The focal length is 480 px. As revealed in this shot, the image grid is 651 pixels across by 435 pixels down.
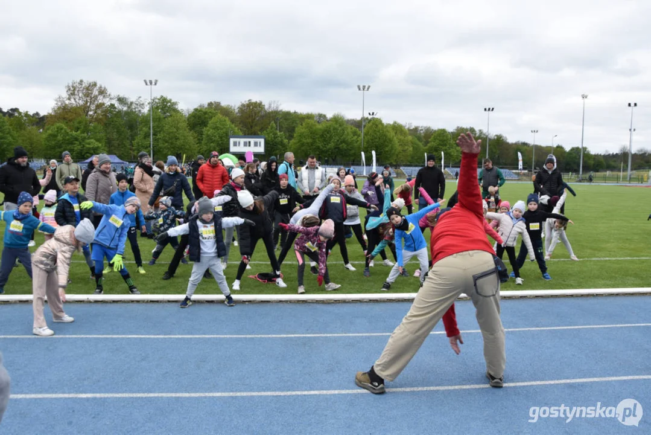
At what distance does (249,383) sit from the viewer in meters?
5.14

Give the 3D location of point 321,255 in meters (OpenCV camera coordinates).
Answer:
(-0.08, 0.68, 8.60)

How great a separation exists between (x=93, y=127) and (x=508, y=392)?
73.2 metres

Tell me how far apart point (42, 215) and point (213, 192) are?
3721 millimetres

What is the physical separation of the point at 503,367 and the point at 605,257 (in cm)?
868

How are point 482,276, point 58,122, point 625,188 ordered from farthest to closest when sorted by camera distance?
point 58,122
point 625,188
point 482,276

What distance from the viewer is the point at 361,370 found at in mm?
5488

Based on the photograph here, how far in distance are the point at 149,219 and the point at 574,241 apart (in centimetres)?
1168

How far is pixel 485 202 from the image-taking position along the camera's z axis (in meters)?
12.3

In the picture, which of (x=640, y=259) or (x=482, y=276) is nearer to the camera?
(x=482, y=276)

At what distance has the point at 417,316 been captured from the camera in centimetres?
473

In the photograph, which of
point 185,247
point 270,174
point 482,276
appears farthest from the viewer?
point 270,174

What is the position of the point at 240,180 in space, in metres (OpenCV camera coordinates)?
(-1.78, -0.78, 10.09)

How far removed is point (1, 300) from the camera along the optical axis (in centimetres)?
775

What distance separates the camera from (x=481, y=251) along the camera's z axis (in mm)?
4707

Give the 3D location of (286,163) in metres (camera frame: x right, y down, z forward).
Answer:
(-0.98, -1.37, 12.30)

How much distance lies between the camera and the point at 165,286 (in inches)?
346

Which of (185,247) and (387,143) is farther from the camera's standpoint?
(387,143)

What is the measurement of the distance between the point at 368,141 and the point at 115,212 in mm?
70625

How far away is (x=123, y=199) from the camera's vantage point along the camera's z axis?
9641 millimetres

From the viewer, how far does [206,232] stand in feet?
25.0

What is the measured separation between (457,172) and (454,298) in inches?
2603

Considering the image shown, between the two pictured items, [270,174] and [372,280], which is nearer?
[372,280]
